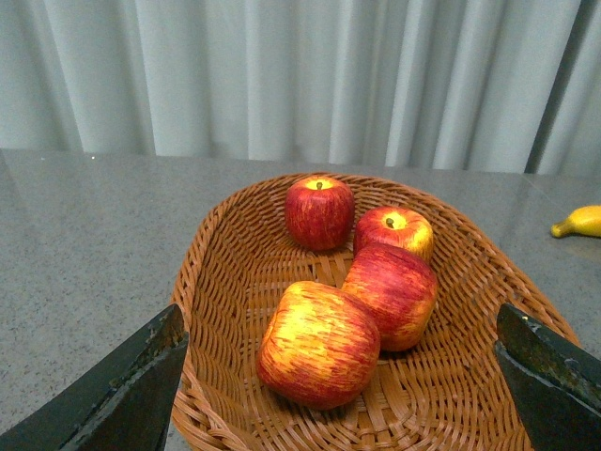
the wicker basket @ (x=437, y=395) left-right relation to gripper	right
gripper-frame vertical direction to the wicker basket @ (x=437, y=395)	down
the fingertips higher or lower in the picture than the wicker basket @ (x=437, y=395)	higher
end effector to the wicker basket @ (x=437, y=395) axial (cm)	8
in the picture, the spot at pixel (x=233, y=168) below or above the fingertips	above
